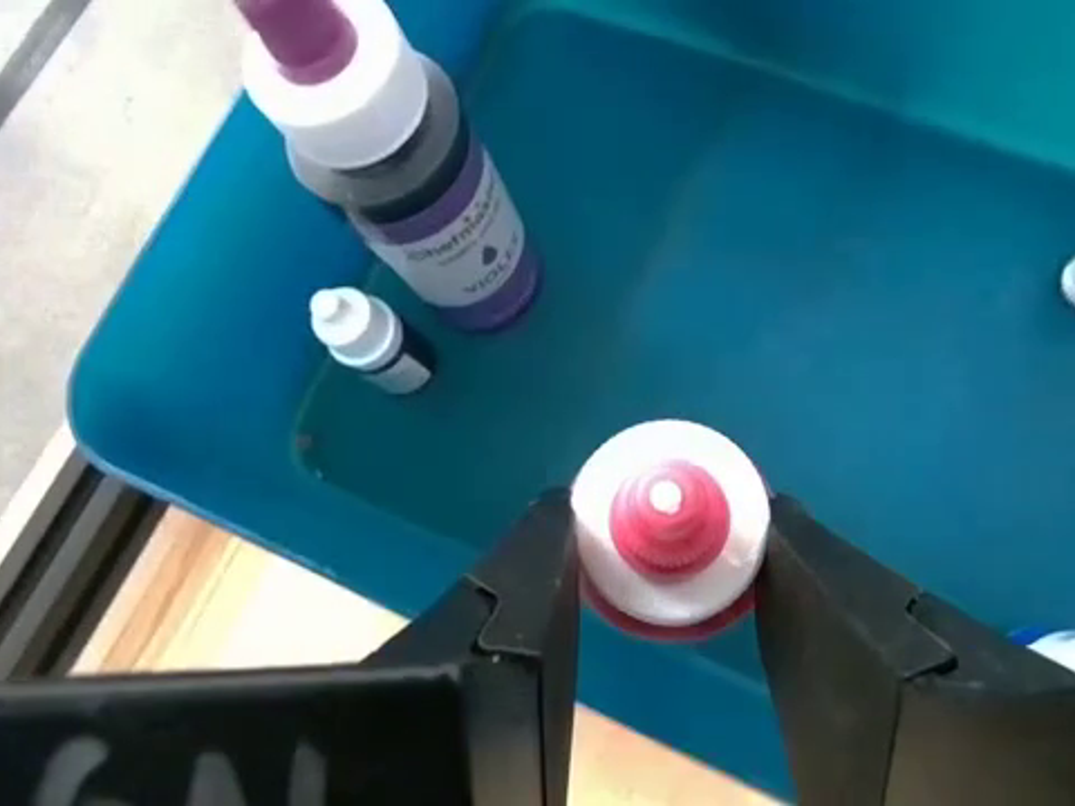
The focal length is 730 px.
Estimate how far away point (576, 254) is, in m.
0.211
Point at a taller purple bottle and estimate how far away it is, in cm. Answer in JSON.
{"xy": [357, 99], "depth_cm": 12.2}
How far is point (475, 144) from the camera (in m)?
0.152
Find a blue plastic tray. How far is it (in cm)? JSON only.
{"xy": [820, 175], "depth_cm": 21.0}
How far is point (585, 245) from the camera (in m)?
0.211
